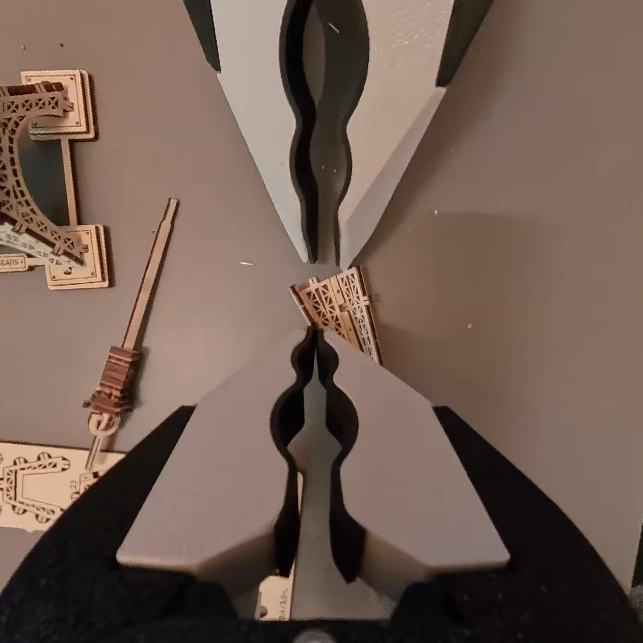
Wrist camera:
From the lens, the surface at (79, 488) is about 17.0 cm away.
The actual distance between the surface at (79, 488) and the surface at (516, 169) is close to 23.1 cm.
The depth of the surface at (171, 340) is 17.6 cm.
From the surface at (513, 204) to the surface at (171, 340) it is 15.5 cm.
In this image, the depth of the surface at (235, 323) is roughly 17.7 cm.
